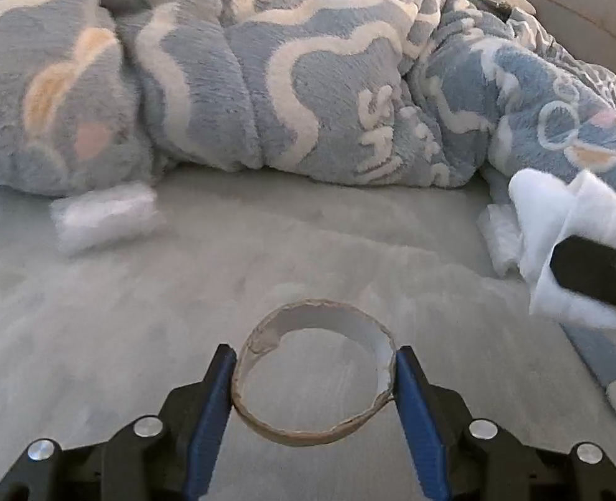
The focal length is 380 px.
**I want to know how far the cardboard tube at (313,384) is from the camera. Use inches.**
7

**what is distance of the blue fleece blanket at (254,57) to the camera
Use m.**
0.23

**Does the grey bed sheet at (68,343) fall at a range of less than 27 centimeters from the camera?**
Yep

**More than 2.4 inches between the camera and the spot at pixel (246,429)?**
Yep

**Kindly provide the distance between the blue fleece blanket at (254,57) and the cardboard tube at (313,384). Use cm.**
20

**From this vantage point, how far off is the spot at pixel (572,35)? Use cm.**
115

